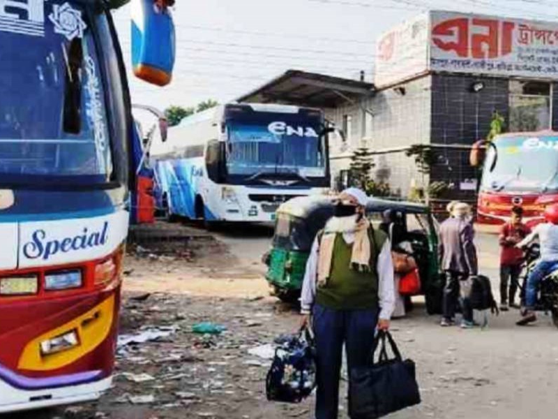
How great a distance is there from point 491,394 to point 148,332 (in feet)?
12.9

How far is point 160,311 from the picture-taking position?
10.8 m

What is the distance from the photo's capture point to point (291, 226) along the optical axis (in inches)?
414

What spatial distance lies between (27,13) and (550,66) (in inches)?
1032

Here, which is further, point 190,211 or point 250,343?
point 190,211

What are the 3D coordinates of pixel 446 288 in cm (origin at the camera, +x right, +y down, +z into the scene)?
(200, 95, 1013)

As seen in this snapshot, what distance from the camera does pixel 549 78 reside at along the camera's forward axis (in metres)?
28.5

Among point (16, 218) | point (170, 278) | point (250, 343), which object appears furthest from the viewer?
point (170, 278)

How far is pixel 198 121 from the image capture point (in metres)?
23.2

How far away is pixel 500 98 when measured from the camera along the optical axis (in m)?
28.2

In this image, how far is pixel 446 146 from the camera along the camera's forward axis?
90.0ft

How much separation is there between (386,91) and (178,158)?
8842 millimetres

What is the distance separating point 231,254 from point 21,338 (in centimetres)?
1343

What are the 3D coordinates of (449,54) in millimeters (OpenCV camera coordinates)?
(5513, -4995, 27322)

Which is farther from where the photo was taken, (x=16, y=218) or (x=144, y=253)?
(x=144, y=253)

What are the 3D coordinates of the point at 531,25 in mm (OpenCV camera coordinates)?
(8390, -6116, 28147)

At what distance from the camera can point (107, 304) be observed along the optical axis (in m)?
4.85

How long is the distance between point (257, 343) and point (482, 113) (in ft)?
68.6

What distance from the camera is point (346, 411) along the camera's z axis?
6.44 meters

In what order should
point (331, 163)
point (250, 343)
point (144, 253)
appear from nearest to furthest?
point (250, 343)
point (144, 253)
point (331, 163)

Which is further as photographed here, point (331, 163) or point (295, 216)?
point (331, 163)

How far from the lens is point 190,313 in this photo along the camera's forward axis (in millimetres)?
10802

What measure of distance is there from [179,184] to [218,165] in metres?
5.68
